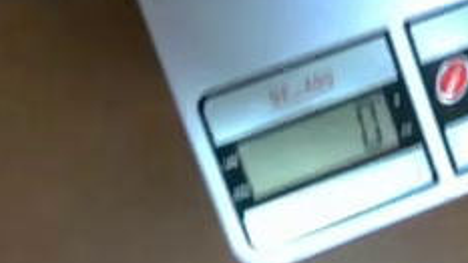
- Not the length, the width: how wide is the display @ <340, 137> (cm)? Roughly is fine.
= 2
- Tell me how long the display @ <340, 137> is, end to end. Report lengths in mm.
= 52
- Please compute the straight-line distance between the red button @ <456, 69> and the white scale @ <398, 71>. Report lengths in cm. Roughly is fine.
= 2
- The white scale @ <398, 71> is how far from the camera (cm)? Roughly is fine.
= 22
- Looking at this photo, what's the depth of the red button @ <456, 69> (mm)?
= 223
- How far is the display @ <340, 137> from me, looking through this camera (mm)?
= 218
